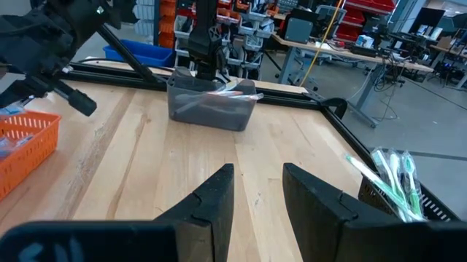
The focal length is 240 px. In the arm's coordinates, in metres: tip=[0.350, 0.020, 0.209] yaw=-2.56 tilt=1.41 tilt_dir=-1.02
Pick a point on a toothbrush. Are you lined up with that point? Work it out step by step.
Toothbrush: pixel (357, 164)
Going straight down, the gripper lands: below the picture
Error right in the picture ≈ 0.231 m
Error up in the picture ≈ 0.240 m
Picture right, in the arm's axes = (cos(yaw), sin(yaw)) = (cos(-2.56), sin(-2.56)) = (-0.836, -0.549)
Picture up, in the arm's axes = (-sin(yaw), cos(yaw)) = (0.549, -0.836)
Move = error right × picture right + error up × picture up = 0.231 × (-0.836, -0.549) + 0.240 × (0.549, -0.836) = (-0.061, -0.327) m
New position = tip + move = (0.350, 0.020) + (-0.061, -0.327) = (0.289, -0.307) m
Length of the move = √((-0.061)² + (-0.327)²) = 0.333 m
Lined up (within 0.02 m)? 0.333 ≥ 0.02, so no
